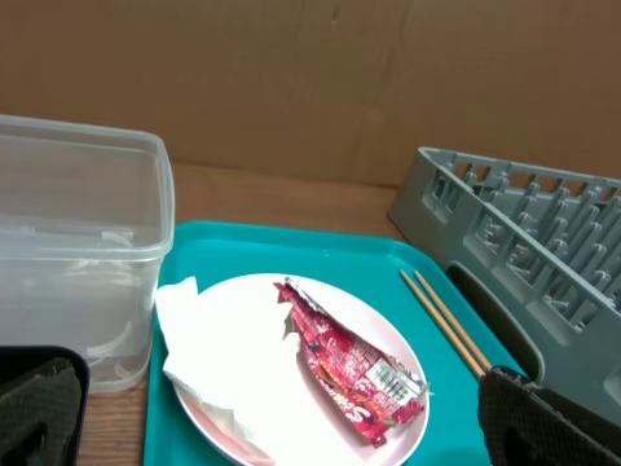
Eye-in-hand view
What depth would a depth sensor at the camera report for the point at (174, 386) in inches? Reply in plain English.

The point at (174, 386) sits about 10 inches away.

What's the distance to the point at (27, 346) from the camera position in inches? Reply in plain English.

Looks like 9 inches.

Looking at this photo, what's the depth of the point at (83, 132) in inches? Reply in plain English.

Depth: 13 inches.

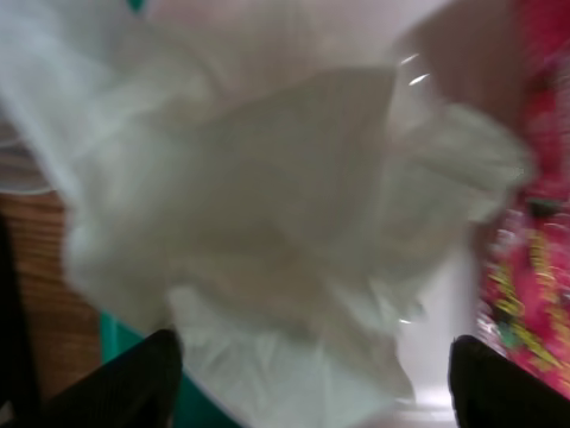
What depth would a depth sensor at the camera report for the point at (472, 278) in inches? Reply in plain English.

The point at (472, 278) sits about 5 inches away.

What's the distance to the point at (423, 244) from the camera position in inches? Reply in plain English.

Looks like 4 inches.

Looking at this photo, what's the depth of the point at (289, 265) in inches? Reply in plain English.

Depth: 5 inches.

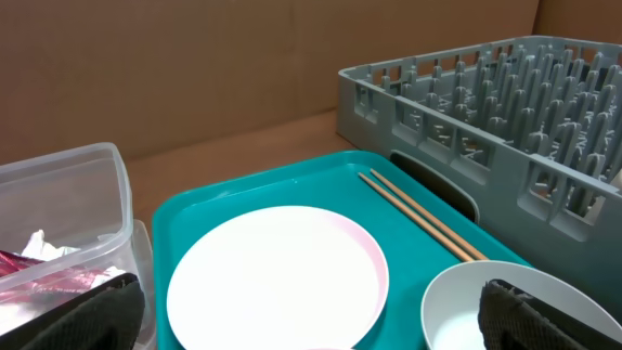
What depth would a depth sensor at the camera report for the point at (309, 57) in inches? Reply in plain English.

The point at (309, 57) sits about 25 inches away.

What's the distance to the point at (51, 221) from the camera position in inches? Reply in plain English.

Looks like 14 inches.

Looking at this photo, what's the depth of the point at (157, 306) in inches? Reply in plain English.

Depth: 12 inches.

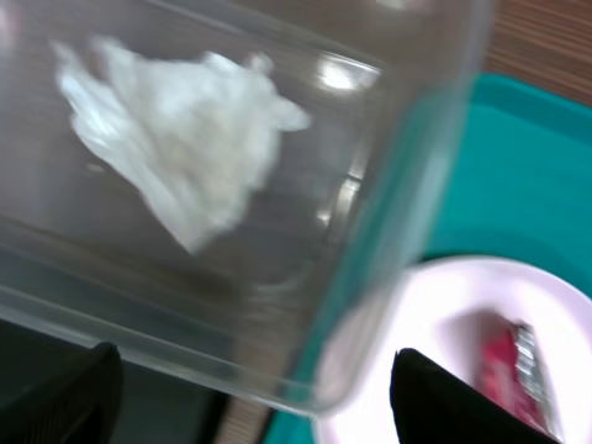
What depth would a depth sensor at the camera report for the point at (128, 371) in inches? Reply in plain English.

The point at (128, 371) sits about 10 inches away.

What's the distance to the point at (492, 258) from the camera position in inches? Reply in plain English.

Looks like 9 inches.

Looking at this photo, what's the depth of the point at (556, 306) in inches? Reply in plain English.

Depth: 10 inches.

